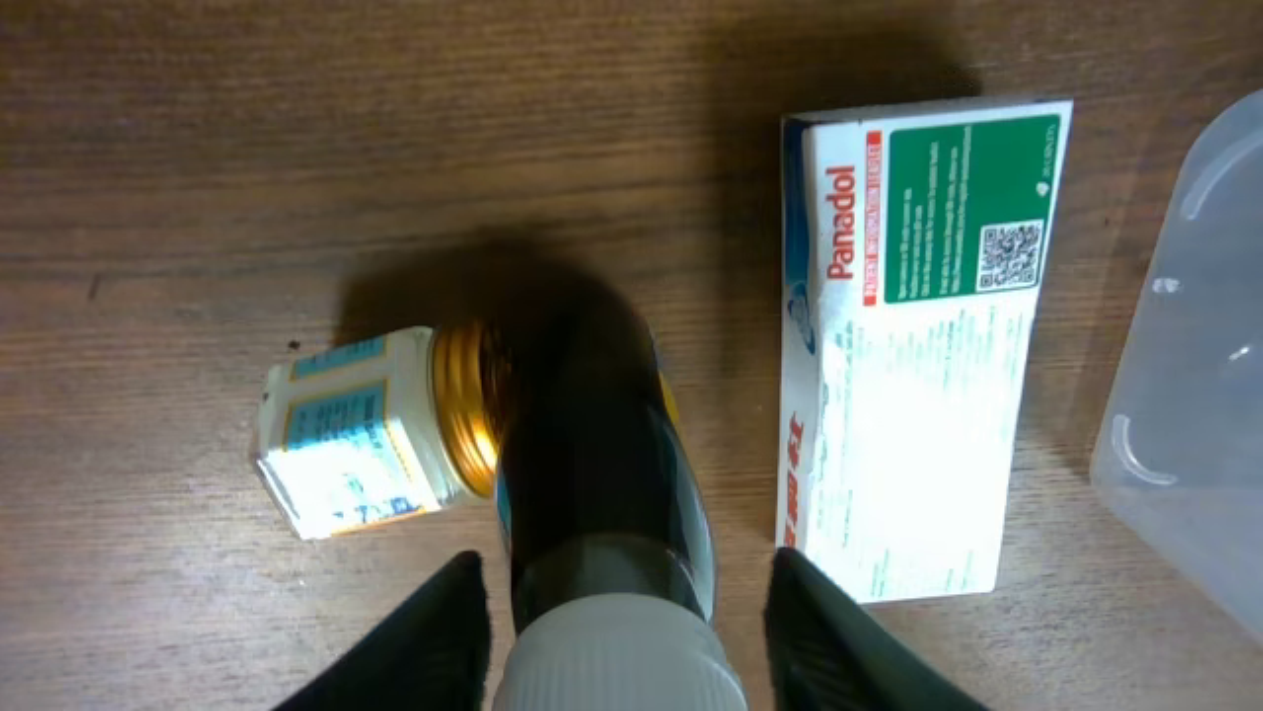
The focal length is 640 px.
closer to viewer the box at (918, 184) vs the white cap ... the white cap
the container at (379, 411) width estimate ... 2 inches
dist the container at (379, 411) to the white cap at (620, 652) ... 3 inches
